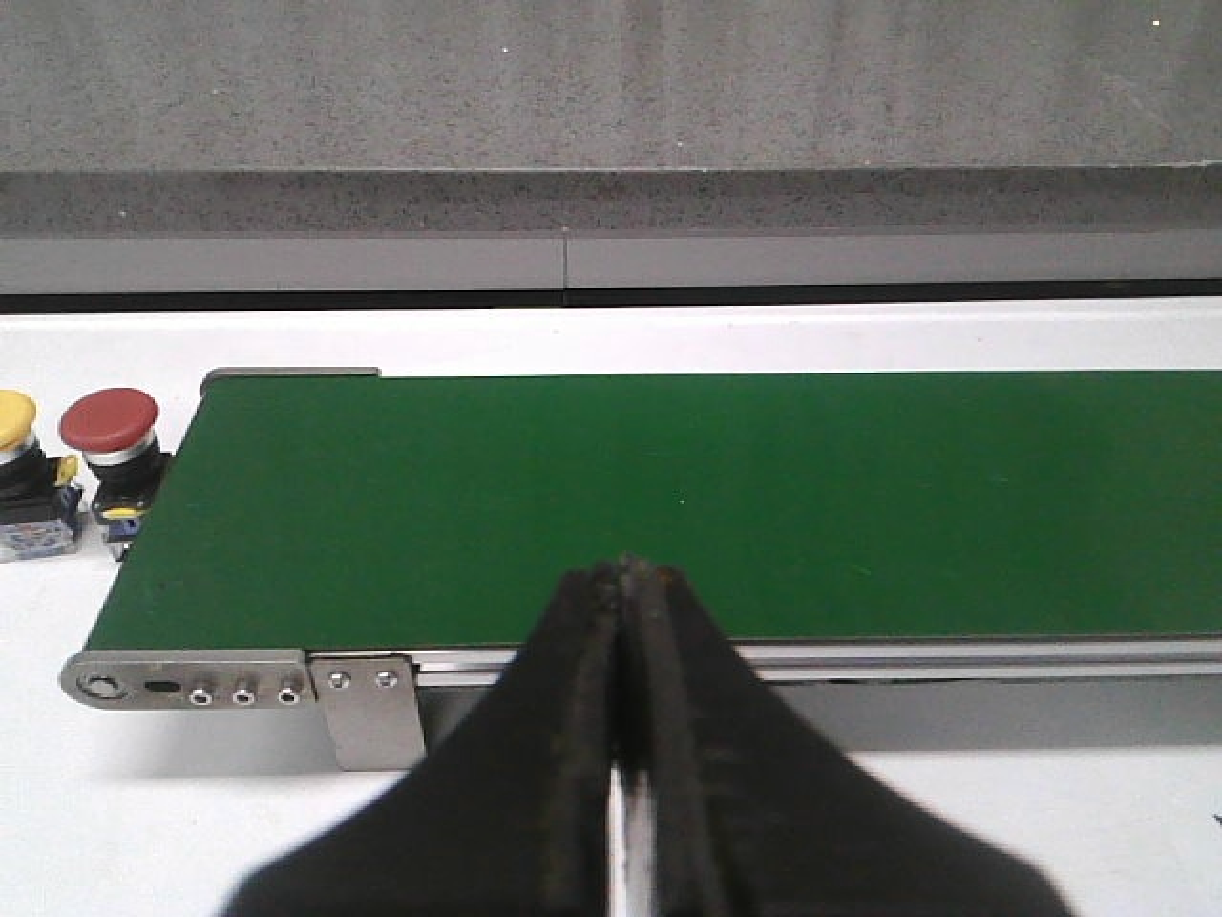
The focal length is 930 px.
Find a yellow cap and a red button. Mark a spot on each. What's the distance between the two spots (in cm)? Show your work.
Yellow cap: at (20, 409), depth ≈ 40.1 cm
Red button: at (111, 419), depth ≈ 39.6 cm
Difference across the image ≈ 4.1 cm
Depth difference = 40.1 − 39.6 = 0.5 cm
Distance = √(difference across the image² + depth difference²) = √(4.1² + 0.5²) = 4.1 cm
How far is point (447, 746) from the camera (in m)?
0.075
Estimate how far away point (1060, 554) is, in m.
0.355
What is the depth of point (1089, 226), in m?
0.574
